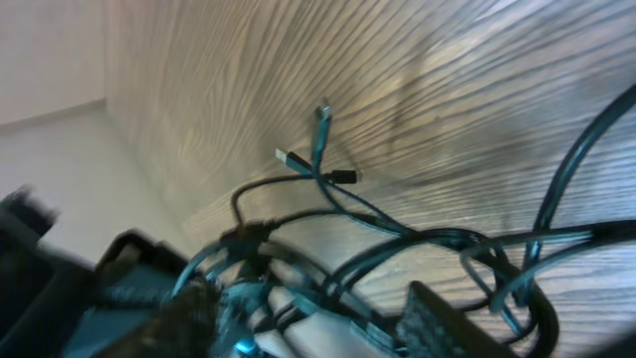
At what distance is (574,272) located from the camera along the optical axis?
201 millimetres

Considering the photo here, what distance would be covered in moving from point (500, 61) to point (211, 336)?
0.19m

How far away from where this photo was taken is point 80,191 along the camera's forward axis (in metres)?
0.80

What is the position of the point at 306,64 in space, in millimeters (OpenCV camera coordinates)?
(-7, -97, 276)

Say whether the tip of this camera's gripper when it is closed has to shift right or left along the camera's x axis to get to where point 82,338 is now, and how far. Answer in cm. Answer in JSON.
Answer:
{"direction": "left", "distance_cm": 10.0}

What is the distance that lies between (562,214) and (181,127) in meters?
0.53

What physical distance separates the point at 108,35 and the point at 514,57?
0.67 meters

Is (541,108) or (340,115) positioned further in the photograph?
(340,115)

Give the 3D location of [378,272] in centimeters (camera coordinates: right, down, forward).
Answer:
(6.8, 10.3, 34.6)

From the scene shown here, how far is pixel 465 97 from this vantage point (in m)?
0.20

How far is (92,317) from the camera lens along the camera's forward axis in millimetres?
144

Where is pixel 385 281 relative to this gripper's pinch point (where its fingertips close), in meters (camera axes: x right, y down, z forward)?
(0.075, 0.077, 0.250)

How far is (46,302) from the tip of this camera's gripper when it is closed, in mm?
137

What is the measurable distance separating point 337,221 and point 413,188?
116 millimetres

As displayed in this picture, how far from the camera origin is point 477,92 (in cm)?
19.1

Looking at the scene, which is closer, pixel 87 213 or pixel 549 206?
pixel 549 206

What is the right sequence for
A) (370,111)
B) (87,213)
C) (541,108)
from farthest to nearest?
(87,213)
(370,111)
(541,108)

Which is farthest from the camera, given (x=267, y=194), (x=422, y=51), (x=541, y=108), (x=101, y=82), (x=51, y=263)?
(x=101, y=82)

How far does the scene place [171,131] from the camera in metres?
0.59

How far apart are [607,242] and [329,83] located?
211 mm

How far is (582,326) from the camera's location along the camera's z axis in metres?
0.21

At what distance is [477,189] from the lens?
8.67 inches

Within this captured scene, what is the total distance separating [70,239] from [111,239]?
0.09 m

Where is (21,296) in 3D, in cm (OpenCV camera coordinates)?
(-12.7, 5.2, 13.8)

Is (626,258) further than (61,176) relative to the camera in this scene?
No

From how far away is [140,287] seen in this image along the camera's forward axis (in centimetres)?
15.3

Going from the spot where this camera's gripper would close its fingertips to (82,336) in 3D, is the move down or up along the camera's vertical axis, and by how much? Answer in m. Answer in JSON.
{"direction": "down", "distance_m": 0.034}
